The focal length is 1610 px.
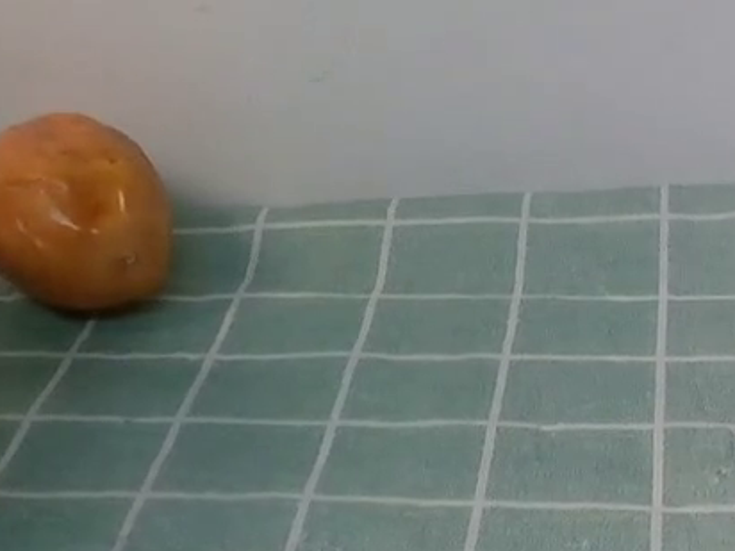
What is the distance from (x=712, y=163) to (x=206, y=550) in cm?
24.7

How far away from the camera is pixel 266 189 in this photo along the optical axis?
0.615 m

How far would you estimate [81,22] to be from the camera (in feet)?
1.944

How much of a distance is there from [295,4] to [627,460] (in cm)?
21.8

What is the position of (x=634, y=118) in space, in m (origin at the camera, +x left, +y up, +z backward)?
(-0.093, 0.054, -0.575)

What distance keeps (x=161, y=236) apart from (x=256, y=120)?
73 millimetres

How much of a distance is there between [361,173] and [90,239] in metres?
0.118

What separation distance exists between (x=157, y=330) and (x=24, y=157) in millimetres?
72

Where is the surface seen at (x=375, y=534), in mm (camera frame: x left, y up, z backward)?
(-2, -69, -429)

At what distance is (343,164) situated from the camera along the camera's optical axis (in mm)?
603

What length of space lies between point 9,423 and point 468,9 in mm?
210

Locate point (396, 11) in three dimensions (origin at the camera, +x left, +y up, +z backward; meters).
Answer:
(-0.010, 0.090, -0.569)

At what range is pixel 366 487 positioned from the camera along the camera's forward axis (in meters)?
0.449

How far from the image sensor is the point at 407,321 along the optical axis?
529 millimetres

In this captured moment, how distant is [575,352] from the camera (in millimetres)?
498

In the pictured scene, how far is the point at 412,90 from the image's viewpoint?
1.915 feet

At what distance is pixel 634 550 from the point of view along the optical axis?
408 millimetres

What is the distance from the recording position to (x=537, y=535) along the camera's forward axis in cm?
41.8
